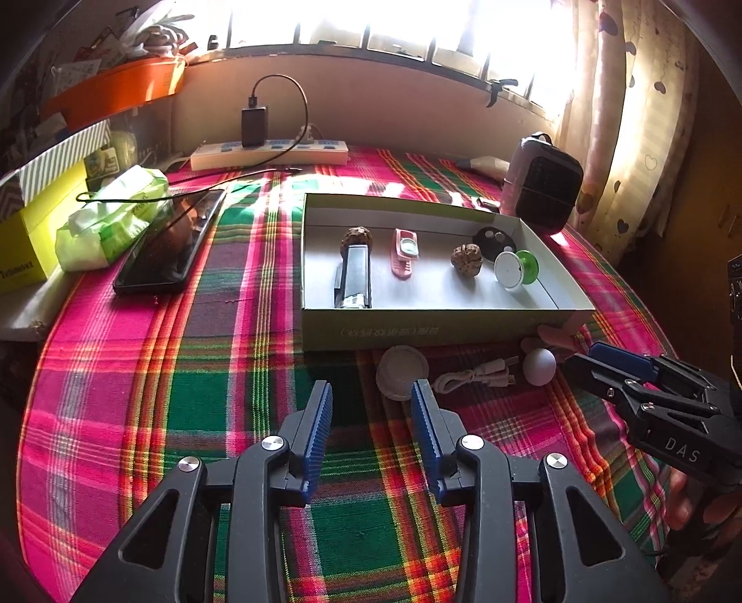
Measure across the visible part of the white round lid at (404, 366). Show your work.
Actual size ≈ 3.2 cm
Edges: (382, 394), (418, 350)
Size in pixels = sqrt((418 - 382)^2 + (394 - 350)^2) = 57 px
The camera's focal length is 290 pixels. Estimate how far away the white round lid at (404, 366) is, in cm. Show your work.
Distance = focal length * actual size / size in pixels = 290 * 3.2 / 57 = 16.3 cm
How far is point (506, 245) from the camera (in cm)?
26.2
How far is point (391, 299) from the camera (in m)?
0.207
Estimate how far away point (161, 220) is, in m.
0.222
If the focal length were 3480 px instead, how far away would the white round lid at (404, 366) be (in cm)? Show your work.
Distance = focal length * actual size / size in pixels = 3480 * 3.2 / 57 = 195.4 cm
